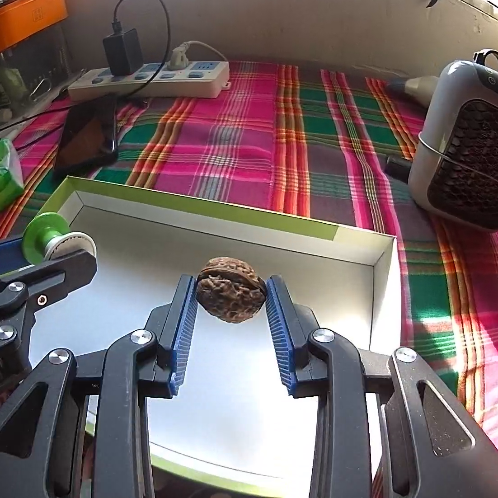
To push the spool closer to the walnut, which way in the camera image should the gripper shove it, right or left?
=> right
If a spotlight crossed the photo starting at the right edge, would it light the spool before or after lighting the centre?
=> after
